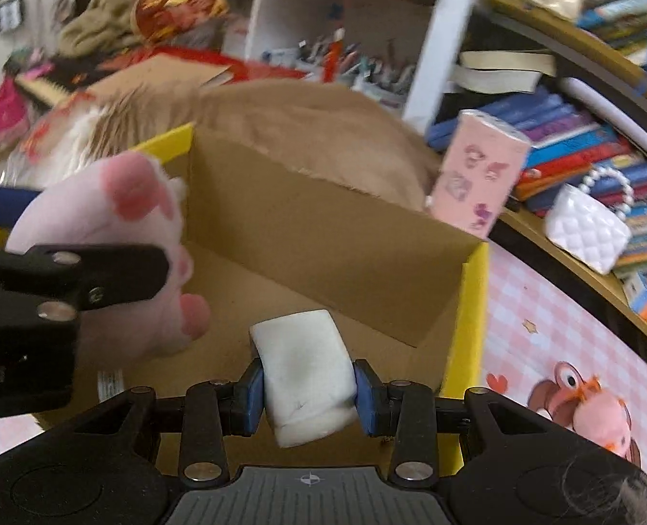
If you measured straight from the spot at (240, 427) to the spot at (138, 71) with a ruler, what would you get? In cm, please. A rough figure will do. 75 cm
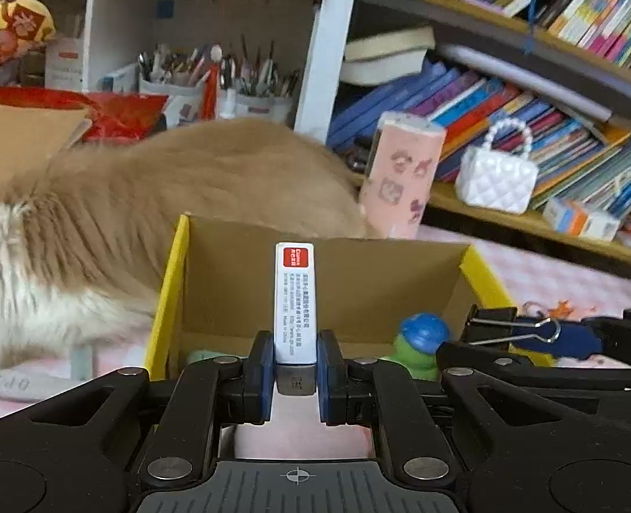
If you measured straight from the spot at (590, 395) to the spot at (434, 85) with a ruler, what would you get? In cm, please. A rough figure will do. 61 cm
